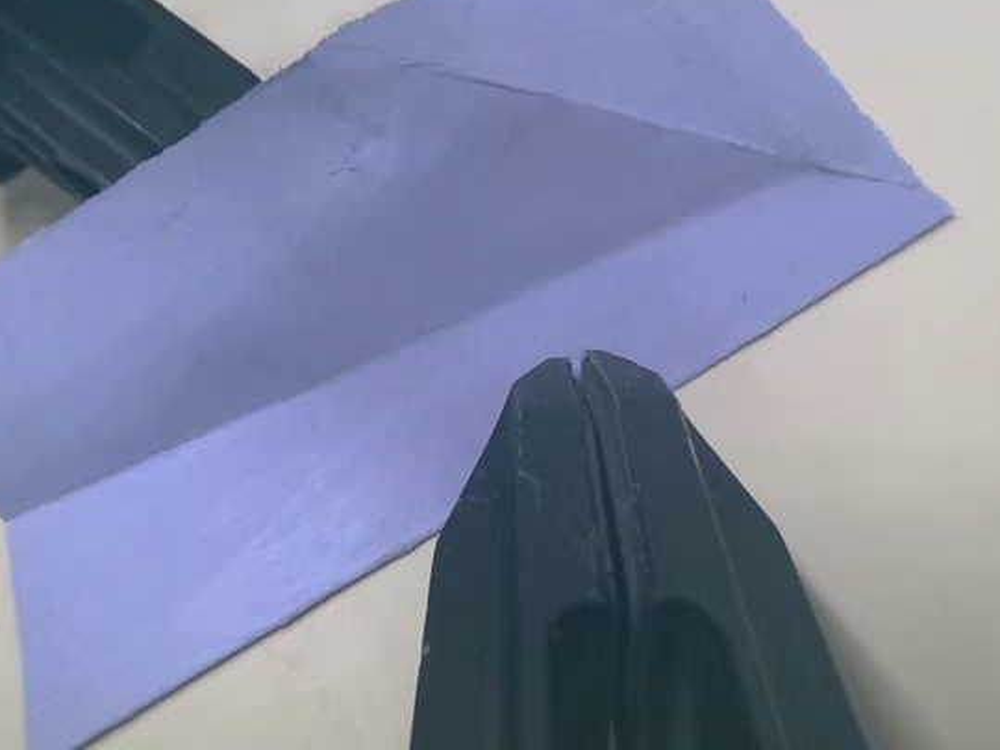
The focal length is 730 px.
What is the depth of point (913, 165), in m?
0.116
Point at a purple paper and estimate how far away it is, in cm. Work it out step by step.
Location: (225, 389)
Edge pixels: (4, 514), (796, 33)
Span in the image = √((796 - 4)² + (514 - 33)²) = 927 px
Real span ≈ 14.8 cm
Depth = focal length × real span / span in the image = 730 × 14.8 / 927 = 11.7 cm
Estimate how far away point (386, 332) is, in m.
0.107
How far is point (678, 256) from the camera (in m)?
0.109
